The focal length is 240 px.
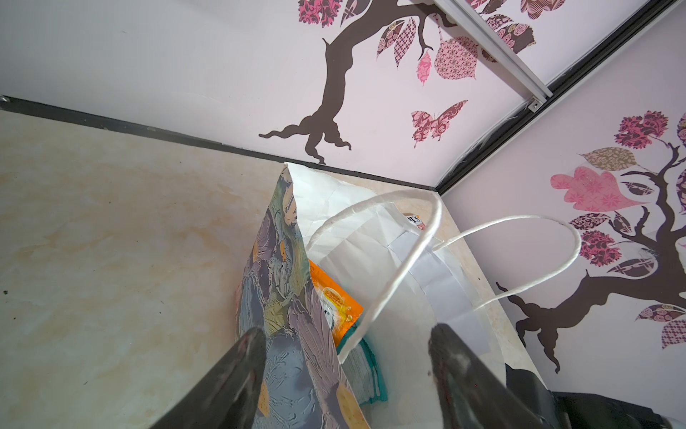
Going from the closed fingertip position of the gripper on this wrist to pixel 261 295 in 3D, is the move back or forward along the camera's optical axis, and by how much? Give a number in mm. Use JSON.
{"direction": "forward", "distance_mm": 105}

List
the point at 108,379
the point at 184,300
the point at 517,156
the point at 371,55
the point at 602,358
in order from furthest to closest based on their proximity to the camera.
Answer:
the point at 517,156 → the point at 602,358 → the point at 371,55 → the point at 184,300 → the point at 108,379

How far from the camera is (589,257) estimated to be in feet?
2.09

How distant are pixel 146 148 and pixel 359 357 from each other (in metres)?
0.47

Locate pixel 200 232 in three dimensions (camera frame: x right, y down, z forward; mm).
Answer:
(-238, 43, 389)

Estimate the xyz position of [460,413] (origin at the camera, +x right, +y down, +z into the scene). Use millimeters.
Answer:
(36, 62, 76)

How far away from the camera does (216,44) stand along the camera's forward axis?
15.76 inches

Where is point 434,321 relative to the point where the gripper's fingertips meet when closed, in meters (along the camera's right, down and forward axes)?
(0.095, 0.068, 0.165)

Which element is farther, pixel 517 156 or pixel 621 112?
pixel 517 156

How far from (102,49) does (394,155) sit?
2.200 ft

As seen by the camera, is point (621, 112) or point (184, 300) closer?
point (184, 300)

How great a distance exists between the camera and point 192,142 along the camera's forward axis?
488 millimetres

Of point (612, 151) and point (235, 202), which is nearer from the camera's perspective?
point (235, 202)

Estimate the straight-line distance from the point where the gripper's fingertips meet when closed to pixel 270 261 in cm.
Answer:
11.8

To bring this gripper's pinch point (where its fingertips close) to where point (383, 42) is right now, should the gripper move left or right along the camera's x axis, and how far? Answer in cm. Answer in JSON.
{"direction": "right", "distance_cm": 7.5}

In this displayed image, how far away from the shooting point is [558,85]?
27.48 inches

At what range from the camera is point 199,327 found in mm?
321

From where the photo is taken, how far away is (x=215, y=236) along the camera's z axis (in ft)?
1.30

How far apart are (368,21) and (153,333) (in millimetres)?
565

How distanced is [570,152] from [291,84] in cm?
77.9

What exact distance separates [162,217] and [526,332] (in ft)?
3.21

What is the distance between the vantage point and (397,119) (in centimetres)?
66.6

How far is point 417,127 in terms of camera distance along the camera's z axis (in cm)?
71.3

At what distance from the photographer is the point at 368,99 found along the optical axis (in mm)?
584

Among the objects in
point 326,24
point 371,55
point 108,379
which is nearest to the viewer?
point 108,379

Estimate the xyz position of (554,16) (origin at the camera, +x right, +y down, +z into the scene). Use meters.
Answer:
(0.469, -0.398, 0.541)

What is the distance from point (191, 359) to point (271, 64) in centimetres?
45.7
